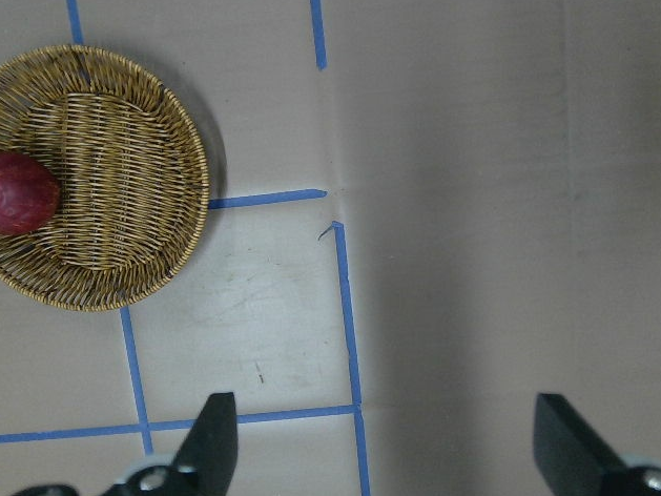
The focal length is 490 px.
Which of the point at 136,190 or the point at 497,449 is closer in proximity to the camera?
the point at 136,190

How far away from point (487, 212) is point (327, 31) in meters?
0.239

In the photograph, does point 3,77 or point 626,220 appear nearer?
point 3,77

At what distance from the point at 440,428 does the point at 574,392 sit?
0.147 metres

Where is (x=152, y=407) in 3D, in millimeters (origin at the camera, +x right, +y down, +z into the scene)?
(-192, 172, 529)

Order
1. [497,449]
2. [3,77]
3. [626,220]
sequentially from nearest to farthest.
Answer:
[3,77], [626,220], [497,449]

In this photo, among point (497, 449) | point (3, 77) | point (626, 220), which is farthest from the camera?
point (497, 449)

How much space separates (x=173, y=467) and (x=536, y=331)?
46.9 centimetres

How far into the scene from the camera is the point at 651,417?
51.8 centimetres

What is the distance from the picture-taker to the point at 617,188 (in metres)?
0.487

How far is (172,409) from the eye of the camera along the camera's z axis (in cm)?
52.8

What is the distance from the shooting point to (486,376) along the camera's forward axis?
515mm

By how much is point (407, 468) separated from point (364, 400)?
9.1cm

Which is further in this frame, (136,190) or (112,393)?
(112,393)

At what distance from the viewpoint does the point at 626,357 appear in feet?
1.673

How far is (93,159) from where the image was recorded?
488 millimetres

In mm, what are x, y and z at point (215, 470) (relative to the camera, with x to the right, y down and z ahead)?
(-29, 57, 126)

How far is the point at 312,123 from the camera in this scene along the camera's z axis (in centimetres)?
48.4

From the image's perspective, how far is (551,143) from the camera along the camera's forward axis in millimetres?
482

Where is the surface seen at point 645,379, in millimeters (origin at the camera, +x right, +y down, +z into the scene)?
(336, 141, 513)

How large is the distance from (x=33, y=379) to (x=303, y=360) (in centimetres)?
29.3

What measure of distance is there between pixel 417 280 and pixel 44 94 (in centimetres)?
41.1

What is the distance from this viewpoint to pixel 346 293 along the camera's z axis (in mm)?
506
